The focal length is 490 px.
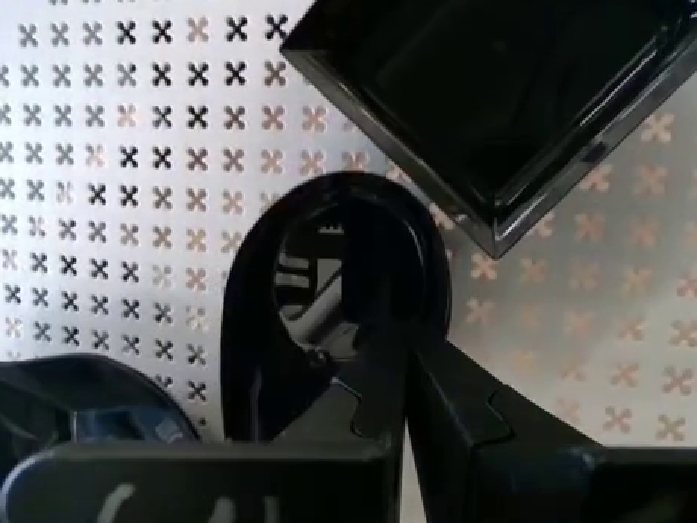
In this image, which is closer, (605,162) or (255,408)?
(605,162)

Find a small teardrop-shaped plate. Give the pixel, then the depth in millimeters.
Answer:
(331, 313), 127 millimeters

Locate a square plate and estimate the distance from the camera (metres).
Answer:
(521,90), 0.101 metres

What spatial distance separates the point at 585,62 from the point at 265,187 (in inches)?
3.16

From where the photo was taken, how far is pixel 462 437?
0.065 m

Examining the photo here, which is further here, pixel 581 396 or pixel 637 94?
pixel 581 396

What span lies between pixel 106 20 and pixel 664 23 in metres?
0.138

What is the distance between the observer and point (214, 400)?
14.5 cm

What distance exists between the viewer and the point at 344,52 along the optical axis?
105 millimetres

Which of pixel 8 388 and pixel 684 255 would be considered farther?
pixel 8 388

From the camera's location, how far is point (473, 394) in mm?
71

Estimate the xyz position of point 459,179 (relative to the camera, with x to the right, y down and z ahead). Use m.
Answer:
(0.023, -0.017, 0.100)

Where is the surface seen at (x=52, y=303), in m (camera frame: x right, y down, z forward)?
(-0.094, 0.013, 0.157)

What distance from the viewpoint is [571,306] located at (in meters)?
0.111

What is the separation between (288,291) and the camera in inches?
5.13

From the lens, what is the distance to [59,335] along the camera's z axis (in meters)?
0.158

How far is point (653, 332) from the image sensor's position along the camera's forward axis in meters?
0.106

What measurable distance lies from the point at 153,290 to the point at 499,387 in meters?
0.109

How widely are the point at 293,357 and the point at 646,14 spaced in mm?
111
